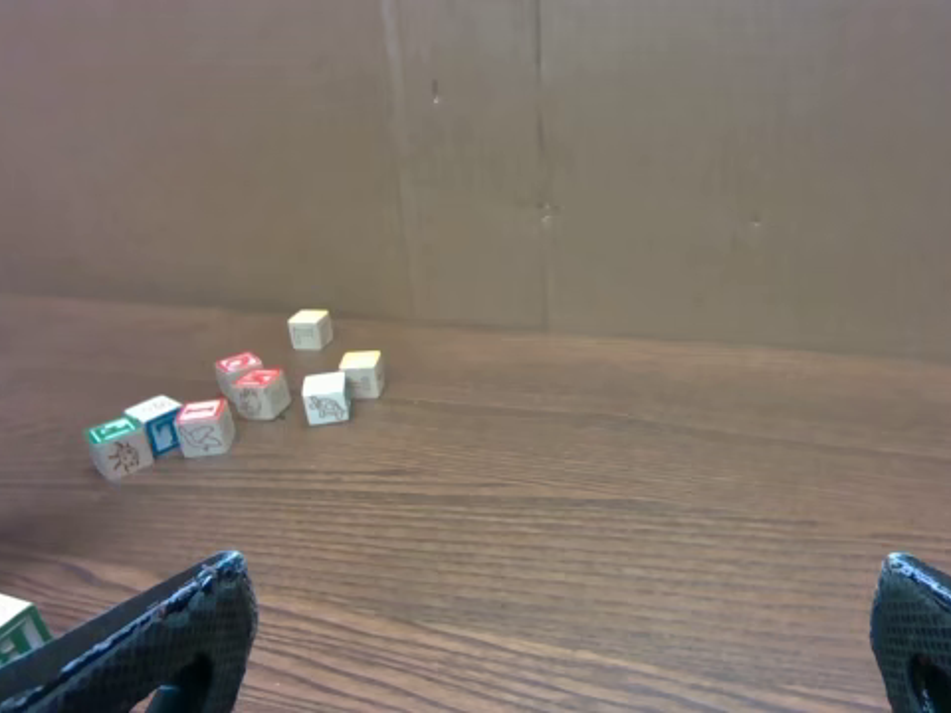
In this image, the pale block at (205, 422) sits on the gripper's left.
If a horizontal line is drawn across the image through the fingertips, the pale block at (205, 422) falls above it.
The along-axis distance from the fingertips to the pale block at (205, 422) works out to 12.6 inches.
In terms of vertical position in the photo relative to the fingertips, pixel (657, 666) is further down.
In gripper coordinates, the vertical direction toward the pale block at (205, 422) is down.
